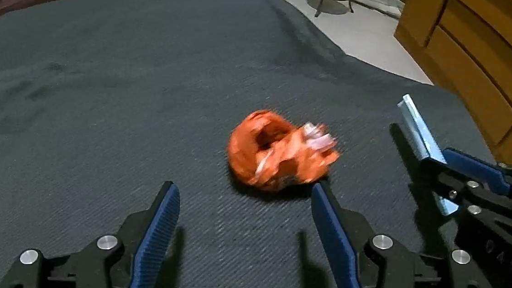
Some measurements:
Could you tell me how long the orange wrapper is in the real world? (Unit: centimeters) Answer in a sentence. That's around 5.7 cm.
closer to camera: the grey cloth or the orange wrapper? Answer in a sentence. The orange wrapper is nearer the lens.
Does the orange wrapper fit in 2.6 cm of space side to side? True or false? false
